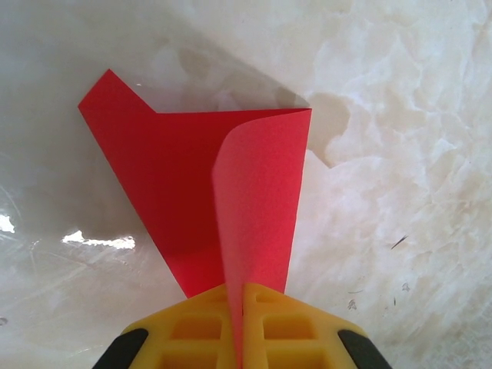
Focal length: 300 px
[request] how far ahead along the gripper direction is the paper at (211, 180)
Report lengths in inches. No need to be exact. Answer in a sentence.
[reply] Along the tool axis, the paper at (211, 180) sits beyond the tool tip by 1 in.
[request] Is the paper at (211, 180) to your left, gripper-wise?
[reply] yes
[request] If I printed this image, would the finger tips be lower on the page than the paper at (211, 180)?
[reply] Yes.
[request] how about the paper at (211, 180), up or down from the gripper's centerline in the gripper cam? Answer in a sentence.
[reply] To point right at the paper at (211, 180), the image-frame shift for the gripper is up.
